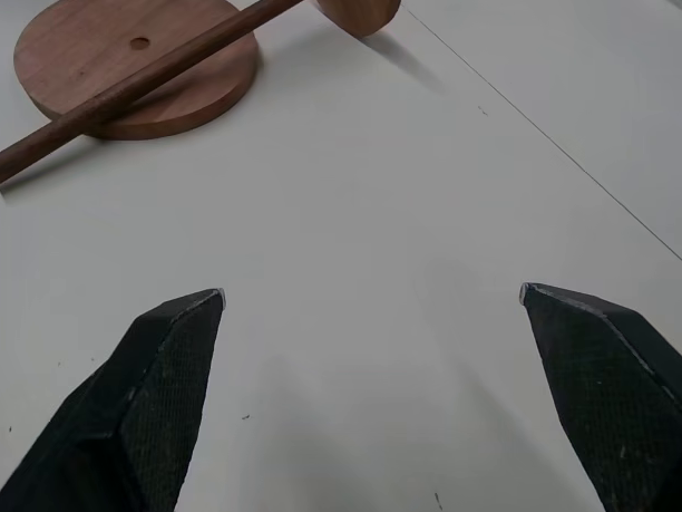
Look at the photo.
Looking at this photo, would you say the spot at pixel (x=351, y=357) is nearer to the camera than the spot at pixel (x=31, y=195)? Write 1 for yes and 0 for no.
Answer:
1
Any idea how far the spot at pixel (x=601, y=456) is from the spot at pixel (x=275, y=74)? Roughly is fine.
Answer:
26 cm or so.
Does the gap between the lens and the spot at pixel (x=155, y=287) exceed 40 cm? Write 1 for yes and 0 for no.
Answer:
0
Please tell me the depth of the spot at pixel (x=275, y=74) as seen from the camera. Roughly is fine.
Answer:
Estimated at 27 cm.
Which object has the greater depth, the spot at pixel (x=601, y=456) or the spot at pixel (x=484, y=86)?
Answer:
Looks like the spot at pixel (x=484, y=86).
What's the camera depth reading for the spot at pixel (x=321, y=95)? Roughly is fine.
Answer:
27 cm, roughly.
